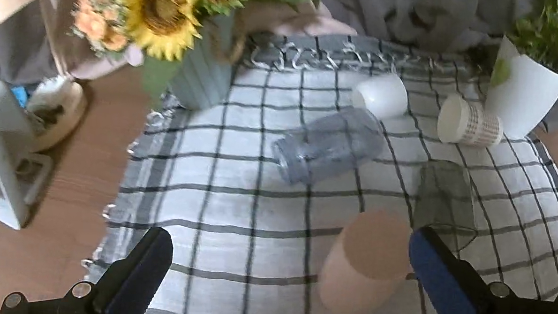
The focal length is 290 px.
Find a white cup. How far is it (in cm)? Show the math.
Location: (380, 94)
Edges: (352, 103), (407, 92)
Span in the image = sqrt((407 - 352)^2 + (103 - 92)^2) = 56 px
Physical span: about 8.2 cm
Distance from the camera = focal length * physical span / span in the image = 290 * 8.2 / 56 = 42.5 cm
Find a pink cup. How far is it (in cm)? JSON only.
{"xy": [364, 263], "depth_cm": 17.9}
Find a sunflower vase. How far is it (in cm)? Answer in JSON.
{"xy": [199, 82], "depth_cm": 40.3}
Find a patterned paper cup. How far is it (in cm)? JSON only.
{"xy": [469, 120], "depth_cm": 34.9}
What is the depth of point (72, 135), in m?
0.418
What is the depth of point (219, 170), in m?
0.362
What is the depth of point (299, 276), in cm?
27.2
